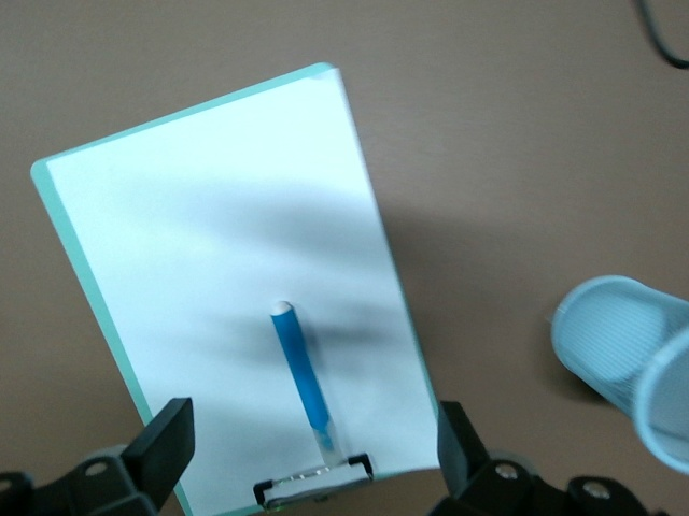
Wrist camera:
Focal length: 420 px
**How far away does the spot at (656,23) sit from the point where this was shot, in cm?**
27.0 centimeters

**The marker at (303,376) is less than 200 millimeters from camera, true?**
no

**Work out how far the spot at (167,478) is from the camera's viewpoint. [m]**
0.127 meters

